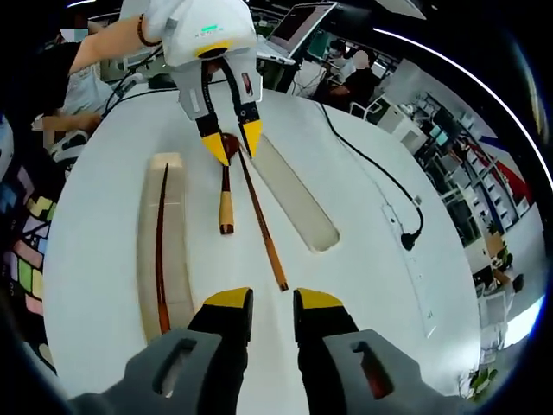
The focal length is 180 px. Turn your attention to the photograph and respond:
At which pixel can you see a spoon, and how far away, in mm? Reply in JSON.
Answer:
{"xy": [225, 194], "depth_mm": 213}

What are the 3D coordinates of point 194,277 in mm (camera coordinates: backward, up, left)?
(-155, -69, 77)

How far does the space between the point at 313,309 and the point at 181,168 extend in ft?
0.737

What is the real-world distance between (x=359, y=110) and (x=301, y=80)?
0.752 meters

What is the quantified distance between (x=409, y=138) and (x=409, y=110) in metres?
0.837

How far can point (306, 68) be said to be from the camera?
4.641ft

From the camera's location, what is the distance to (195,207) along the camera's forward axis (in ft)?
0.648

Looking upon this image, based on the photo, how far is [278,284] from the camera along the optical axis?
0.179 metres

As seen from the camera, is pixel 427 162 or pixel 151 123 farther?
pixel 427 162

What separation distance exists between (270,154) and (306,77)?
1733 millimetres

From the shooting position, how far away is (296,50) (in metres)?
0.367

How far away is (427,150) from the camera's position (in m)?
2.591

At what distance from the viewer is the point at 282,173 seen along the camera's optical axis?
0.277 m

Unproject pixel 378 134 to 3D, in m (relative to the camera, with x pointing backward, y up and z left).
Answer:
(-0.630, 0.302, -0.436)

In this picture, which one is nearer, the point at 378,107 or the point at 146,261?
the point at 146,261

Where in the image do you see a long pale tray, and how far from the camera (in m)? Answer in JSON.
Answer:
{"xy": [177, 251], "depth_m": 0.162}

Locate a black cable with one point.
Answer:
(352,147)

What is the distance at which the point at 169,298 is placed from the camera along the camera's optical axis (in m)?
0.133

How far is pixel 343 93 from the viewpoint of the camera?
1.645m

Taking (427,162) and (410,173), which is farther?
(427,162)

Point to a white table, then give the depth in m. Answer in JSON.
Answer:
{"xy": [363, 251], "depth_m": 0.244}
